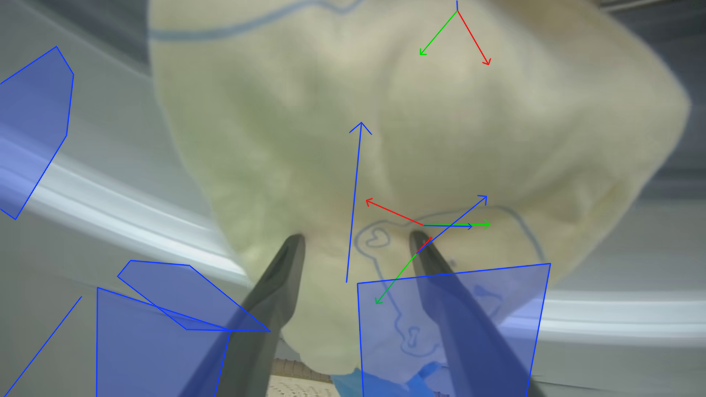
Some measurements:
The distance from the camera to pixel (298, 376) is 19.9 cm.
